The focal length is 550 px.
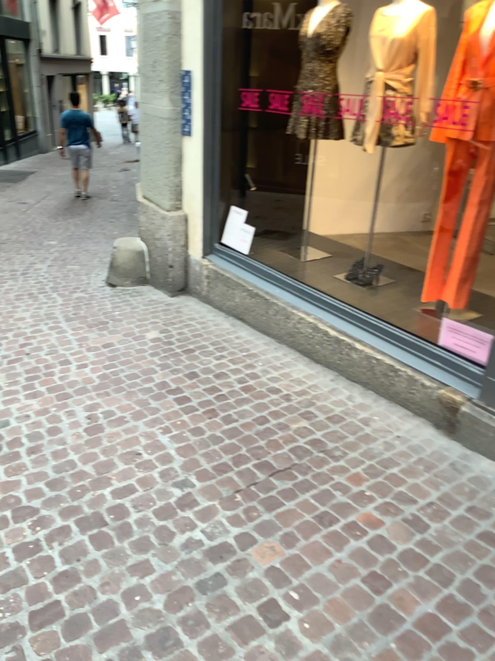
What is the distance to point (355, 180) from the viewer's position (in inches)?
192

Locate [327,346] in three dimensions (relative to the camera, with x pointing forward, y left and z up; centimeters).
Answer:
(334, -50, -14)

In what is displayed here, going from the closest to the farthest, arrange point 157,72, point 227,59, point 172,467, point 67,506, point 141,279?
point 67,506 → point 172,467 → point 227,59 → point 157,72 → point 141,279

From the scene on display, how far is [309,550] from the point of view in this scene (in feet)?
6.67

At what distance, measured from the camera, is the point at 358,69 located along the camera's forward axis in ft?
14.7

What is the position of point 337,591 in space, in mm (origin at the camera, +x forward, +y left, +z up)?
(1859, -311, -912)

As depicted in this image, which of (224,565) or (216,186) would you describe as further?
(216,186)

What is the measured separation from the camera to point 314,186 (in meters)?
4.75

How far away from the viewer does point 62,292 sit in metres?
4.77

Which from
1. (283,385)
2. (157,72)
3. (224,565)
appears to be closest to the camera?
(224,565)

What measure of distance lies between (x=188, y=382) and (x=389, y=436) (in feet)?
3.98

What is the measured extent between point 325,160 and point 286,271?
1.27m

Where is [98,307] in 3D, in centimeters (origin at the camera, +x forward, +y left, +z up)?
(443, 121, 13)

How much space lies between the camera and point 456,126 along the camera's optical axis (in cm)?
279

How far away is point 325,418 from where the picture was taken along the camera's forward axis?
2879 millimetres

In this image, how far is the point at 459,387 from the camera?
2676mm

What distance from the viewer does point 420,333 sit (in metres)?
2.96

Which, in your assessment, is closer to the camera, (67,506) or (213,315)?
(67,506)

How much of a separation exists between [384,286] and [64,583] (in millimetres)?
2632

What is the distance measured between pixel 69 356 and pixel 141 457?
1.28 meters

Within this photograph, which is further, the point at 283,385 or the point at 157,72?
the point at 157,72

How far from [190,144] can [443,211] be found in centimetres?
203

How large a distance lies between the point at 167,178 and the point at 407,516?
330 centimetres
